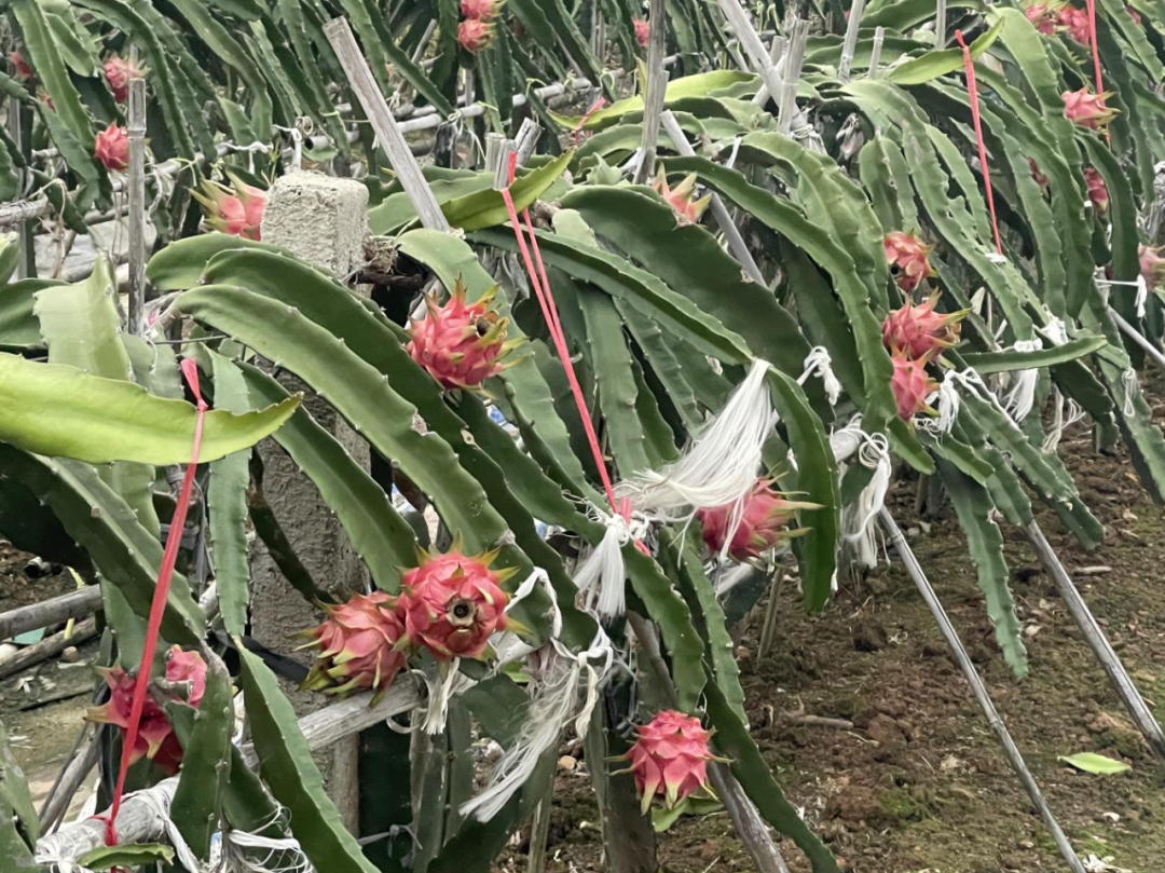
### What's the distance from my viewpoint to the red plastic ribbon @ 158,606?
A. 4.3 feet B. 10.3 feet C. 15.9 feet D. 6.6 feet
D. 6.6 feet

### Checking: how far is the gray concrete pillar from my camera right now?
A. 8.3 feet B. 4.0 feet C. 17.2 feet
A. 8.3 feet

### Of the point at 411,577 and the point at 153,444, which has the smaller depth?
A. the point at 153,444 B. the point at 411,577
A. the point at 153,444

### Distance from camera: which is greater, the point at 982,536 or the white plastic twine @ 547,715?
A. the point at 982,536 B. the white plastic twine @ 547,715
A. the point at 982,536

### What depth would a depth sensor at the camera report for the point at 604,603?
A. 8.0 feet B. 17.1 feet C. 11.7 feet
A. 8.0 feet

